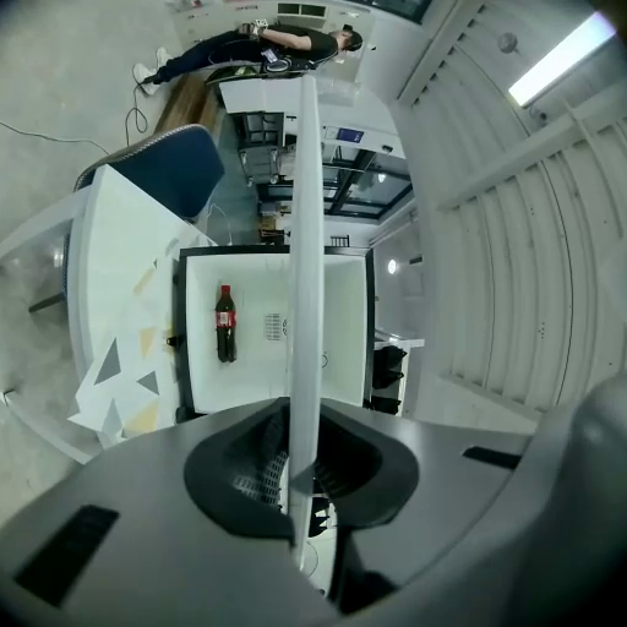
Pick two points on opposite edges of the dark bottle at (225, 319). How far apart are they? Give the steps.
Physical size ≈ 23.3 cm
Edge pixels: (225, 285), (225, 361)
Size in the image = 361 - 285 = 76 px
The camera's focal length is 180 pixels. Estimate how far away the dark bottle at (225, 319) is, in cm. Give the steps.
Distance from the camera = focal length × physical size / size in the image = 180 × 23.3 / 76 = 55.2 cm
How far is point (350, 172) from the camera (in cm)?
357.2
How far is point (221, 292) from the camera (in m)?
0.55
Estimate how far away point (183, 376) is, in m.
0.38
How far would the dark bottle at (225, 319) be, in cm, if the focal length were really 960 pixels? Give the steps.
Distance from the camera = focal length × physical size / size in the image = 960 × 23.3 / 76 = 294.3 cm
